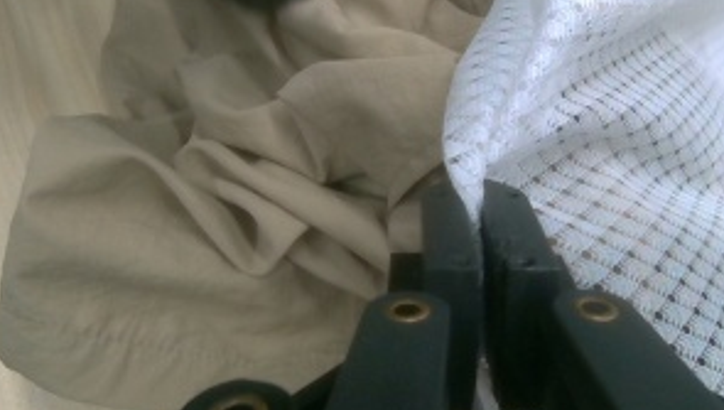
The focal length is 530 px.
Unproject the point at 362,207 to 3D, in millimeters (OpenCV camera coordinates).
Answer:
(1, 1, 173)

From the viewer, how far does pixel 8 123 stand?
0.778 feet

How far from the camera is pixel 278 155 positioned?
0.17m

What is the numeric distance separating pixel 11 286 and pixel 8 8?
14.8 centimetres

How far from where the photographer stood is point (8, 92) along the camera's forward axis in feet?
0.80

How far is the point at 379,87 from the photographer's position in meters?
0.16

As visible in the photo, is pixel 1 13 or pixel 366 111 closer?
pixel 366 111

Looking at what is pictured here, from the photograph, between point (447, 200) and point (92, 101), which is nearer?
point (447, 200)

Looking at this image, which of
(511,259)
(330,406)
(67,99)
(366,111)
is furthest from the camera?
(67,99)

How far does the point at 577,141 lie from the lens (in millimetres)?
184

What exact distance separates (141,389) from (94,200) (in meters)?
0.07

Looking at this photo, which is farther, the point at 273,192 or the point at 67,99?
the point at 67,99

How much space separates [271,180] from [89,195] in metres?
0.06

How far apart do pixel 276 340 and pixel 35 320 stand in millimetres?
75

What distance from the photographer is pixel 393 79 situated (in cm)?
15.6

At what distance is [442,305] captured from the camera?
0.07 meters

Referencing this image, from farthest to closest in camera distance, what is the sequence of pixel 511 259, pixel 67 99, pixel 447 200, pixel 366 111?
pixel 67 99 > pixel 366 111 > pixel 447 200 > pixel 511 259

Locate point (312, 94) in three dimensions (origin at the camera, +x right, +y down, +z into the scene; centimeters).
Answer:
(-1.5, -3.4, 16.5)

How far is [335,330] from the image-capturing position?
0.663 ft

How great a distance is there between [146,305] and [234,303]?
0.093ft

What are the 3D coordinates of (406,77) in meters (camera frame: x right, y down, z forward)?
(0.013, -0.038, 0.157)

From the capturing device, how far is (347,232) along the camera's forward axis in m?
0.17

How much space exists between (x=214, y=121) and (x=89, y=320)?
0.251ft
